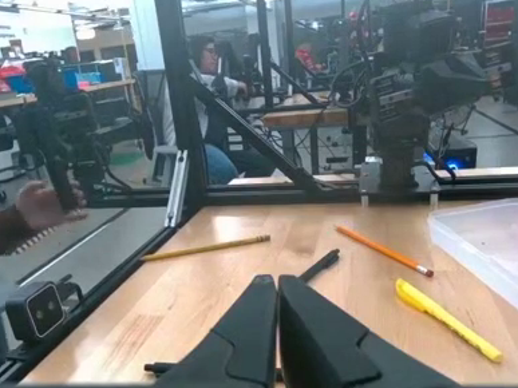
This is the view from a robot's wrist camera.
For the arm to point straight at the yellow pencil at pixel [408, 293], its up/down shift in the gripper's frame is 16.4 cm down.
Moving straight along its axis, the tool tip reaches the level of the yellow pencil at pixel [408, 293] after 28.7 cm.
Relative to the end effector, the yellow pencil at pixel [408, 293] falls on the right.
